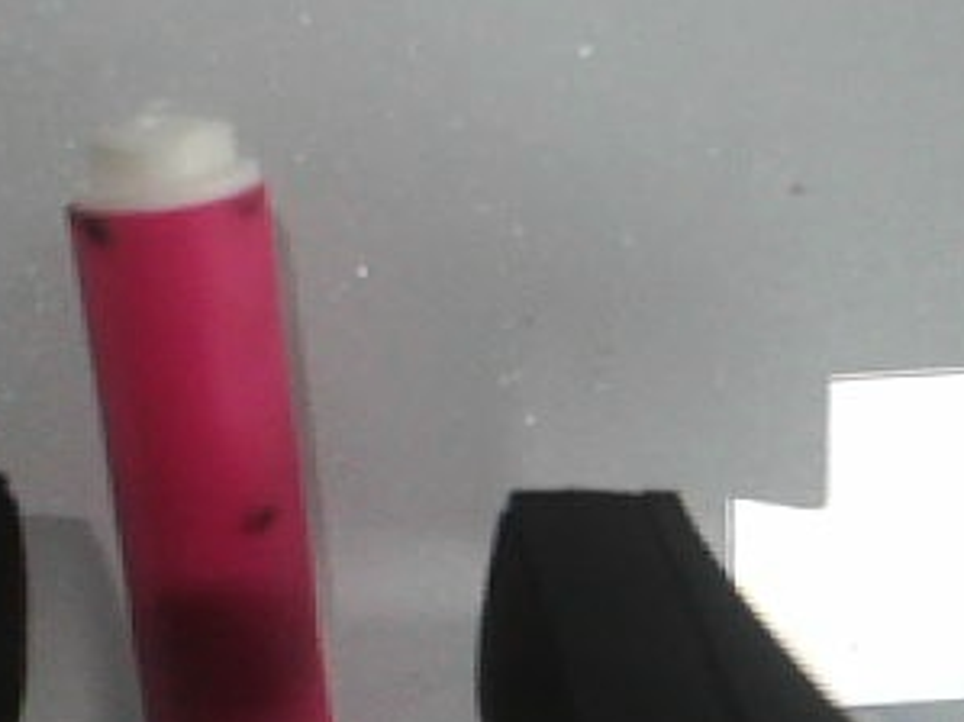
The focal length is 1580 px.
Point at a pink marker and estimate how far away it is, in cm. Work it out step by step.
Location: (175, 240)
Endpoints: (133, 610), (315, 587)
Span in pixels = sqrt((315 - 133)**2 + (610 - 587)**2) = 183 px
Real span ~ 1.4 cm
Distance = focal length * real span / span in pixels = 1580 * 1.4 / 183 = 12.1 cm
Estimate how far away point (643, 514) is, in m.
0.111
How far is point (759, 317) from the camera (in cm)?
13.2
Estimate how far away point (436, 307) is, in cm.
13.2
